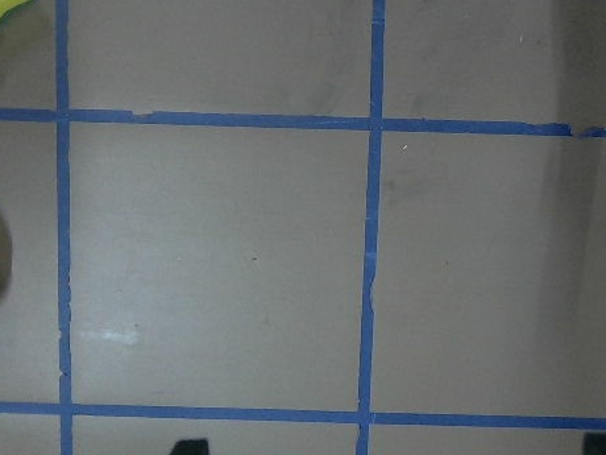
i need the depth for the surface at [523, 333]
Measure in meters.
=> About 0.484m
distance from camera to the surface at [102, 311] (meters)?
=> About 0.509m
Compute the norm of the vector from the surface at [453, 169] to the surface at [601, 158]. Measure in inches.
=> About 4.6in
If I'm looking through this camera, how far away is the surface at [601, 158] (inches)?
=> About 18.3in
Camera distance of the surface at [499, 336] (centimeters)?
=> About 48.6cm
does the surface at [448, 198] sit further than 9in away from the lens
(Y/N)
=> Y
